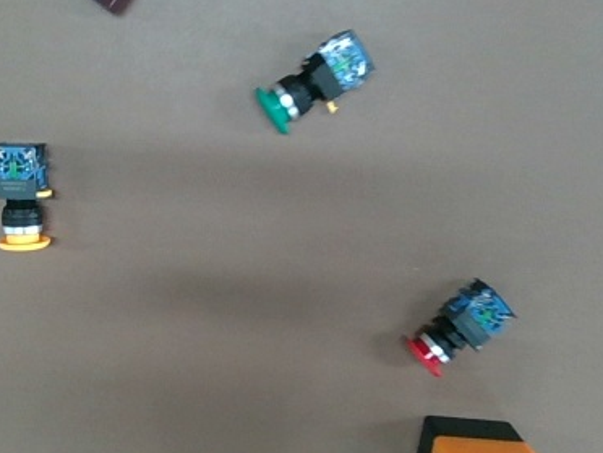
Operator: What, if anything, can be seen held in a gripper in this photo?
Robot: Nothing visible
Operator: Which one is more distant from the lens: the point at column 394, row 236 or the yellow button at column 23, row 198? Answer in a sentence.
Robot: The point at column 394, row 236 is more distant.
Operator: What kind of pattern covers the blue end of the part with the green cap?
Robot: Circuit-like markings
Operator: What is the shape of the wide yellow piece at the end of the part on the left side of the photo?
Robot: It is round and flared, like a mushroom cap seen from the side.
